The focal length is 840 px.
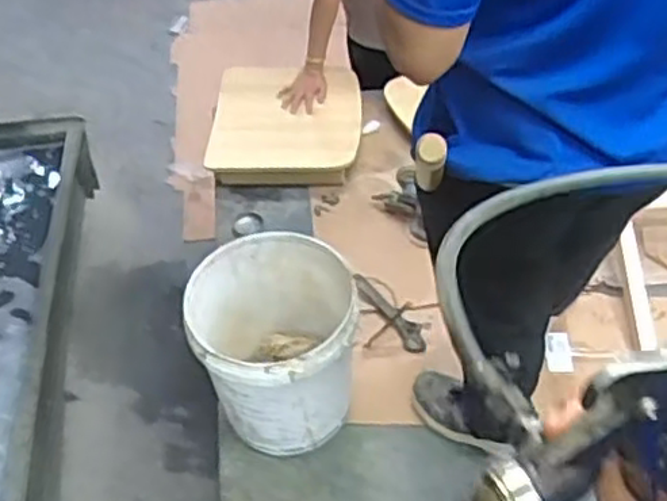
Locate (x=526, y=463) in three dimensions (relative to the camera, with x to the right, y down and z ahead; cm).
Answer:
(7.2, 7.9, 31.2)

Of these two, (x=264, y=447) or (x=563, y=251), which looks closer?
(x=563, y=251)

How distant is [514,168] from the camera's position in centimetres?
96.7

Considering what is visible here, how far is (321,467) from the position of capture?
170.7 centimetres

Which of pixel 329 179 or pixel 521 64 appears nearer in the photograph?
pixel 521 64

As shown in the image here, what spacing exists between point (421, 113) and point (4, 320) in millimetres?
1796

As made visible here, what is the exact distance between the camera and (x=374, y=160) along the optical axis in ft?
7.529

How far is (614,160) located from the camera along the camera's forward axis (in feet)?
3.221

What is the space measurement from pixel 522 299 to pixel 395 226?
0.862m

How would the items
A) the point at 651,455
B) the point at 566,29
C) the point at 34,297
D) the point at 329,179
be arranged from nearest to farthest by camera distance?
the point at 651,455 < the point at 566,29 < the point at 329,179 < the point at 34,297

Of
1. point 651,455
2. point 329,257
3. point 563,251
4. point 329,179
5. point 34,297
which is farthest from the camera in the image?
point 34,297

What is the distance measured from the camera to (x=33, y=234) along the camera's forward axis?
2.688 metres

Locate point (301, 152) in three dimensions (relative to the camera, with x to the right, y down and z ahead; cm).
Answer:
(-8.7, -26.4, 227.4)

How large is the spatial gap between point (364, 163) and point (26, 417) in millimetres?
1091

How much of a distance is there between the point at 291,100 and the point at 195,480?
3.701 ft

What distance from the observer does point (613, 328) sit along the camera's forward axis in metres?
1.885

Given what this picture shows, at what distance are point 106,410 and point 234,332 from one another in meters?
1.020

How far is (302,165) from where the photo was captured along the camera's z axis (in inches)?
87.52

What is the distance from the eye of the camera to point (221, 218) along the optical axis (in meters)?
2.267

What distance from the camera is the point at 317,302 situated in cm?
184.6

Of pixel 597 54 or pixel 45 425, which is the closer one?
pixel 597 54

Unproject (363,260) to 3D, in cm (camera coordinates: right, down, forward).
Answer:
(7.1, 2.4, 202.3)

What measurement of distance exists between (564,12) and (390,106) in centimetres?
149.5
